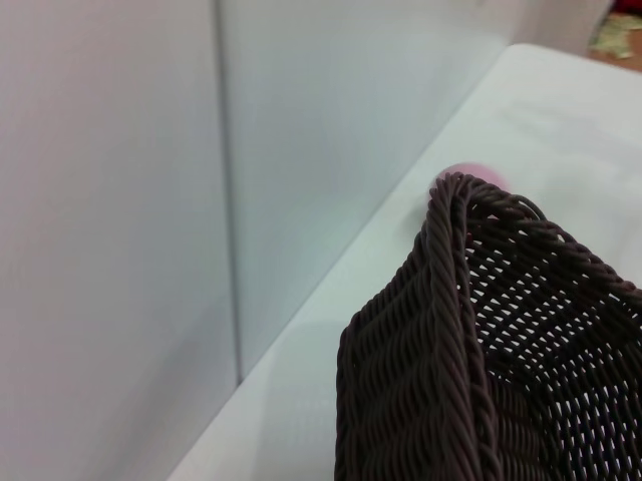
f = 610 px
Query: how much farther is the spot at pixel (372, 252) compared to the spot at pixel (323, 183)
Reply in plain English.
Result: 12.1 centimetres, approximately.
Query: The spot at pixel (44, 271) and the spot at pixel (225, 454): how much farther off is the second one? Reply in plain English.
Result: Around 19.5 centimetres deeper.
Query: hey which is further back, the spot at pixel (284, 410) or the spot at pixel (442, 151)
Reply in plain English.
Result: The spot at pixel (442, 151).
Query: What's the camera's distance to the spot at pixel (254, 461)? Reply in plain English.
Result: The spot at pixel (254, 461) sits about 42.9 centimetres away.
